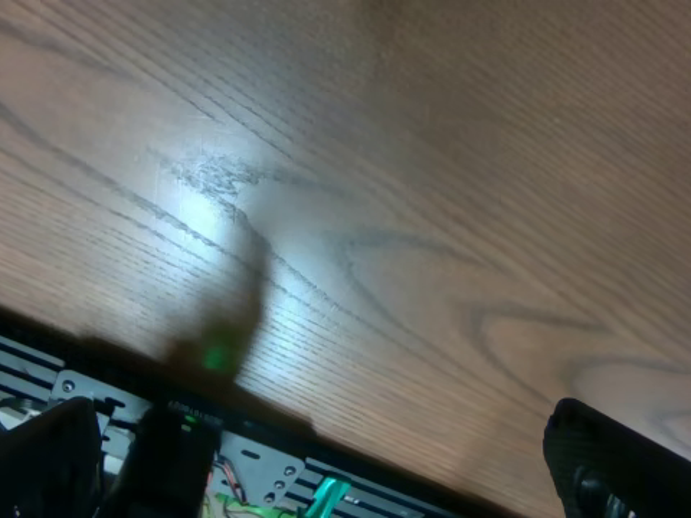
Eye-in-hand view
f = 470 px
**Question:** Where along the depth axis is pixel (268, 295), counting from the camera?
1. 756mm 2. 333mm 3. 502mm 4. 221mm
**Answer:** 2

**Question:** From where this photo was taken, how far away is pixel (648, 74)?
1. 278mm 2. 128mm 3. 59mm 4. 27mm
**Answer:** 1

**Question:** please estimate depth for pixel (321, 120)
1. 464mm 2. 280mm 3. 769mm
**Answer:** 2

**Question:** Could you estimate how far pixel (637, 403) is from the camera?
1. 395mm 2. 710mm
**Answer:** 1

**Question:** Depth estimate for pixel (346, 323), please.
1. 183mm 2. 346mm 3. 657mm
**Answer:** 2

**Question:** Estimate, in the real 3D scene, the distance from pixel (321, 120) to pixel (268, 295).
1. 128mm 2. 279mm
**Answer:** 1

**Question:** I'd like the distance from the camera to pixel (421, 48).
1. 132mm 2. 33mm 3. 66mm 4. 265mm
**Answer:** 4

